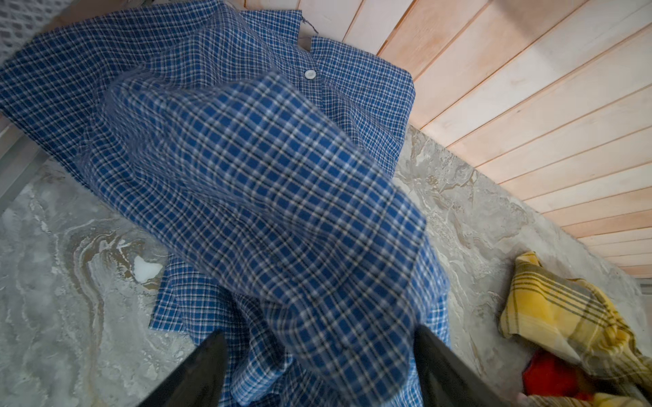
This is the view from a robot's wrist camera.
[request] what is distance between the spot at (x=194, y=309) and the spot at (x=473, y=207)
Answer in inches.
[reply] 16.1
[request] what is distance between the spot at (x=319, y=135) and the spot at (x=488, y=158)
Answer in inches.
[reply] 17.0
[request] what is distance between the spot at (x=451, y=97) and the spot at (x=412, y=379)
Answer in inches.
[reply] 14.1
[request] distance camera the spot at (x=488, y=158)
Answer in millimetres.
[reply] 408
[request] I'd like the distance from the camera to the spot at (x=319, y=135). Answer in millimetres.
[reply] 103
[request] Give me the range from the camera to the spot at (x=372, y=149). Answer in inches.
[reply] 10.0
